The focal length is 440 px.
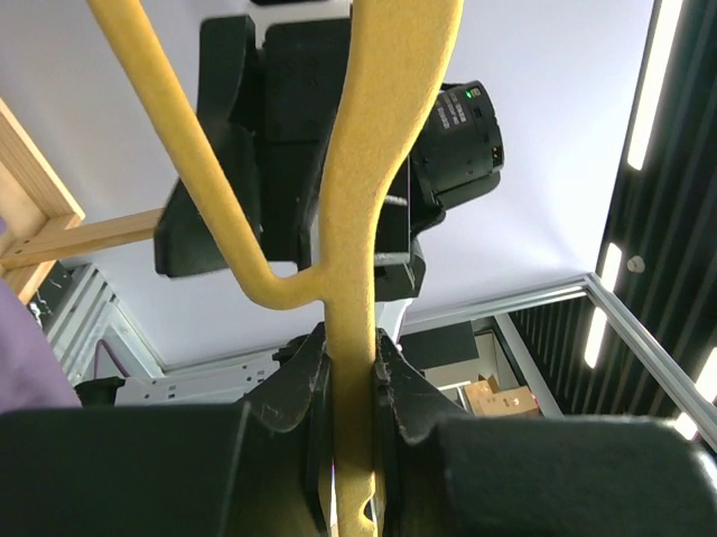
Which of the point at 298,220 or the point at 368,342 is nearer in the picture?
the point at 368,342

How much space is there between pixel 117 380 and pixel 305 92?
0.477 m

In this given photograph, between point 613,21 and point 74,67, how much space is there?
753 mm

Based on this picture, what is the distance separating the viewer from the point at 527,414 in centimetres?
3.4

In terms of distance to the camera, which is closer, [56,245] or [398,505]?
[398,505]

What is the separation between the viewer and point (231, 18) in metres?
0.174

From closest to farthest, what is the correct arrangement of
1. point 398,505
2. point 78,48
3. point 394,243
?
point 398,505 → point 394,243 → point 78,48

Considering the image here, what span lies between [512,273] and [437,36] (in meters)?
0.857

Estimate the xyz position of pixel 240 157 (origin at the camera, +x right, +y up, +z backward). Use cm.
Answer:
(-4.3, 4.2, -15.8)

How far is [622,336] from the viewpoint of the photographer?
2.773ft

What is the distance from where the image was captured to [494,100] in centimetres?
66.5

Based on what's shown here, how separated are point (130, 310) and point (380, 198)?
87.5cm

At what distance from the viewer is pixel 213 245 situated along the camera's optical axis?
13.2cm

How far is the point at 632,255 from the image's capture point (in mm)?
2474

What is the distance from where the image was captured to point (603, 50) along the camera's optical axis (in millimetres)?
646

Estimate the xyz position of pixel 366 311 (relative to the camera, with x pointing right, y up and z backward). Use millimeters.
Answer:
(2, -9, -104)

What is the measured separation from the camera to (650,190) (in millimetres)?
2263
